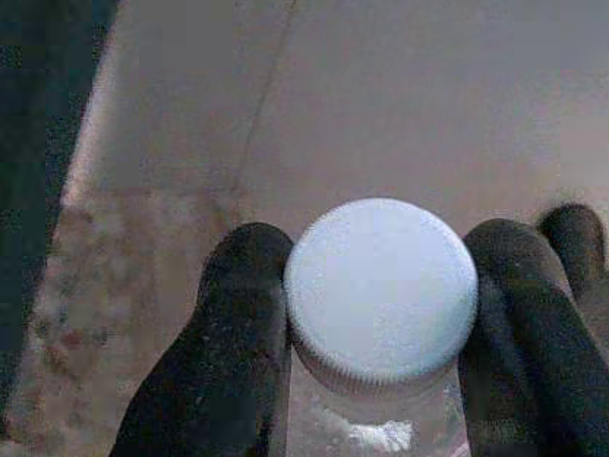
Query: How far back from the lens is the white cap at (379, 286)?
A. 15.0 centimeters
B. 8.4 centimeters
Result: B.
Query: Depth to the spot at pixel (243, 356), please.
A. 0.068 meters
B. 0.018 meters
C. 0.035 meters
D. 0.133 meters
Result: A.
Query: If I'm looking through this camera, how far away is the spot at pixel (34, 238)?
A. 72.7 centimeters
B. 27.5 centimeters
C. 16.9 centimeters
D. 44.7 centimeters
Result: A.
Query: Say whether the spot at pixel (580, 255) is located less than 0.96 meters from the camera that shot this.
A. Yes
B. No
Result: A.
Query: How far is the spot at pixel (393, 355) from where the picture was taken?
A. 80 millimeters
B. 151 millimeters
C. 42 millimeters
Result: A.
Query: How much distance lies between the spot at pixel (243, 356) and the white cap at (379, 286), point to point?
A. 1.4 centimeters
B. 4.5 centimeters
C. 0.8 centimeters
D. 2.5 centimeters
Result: D.
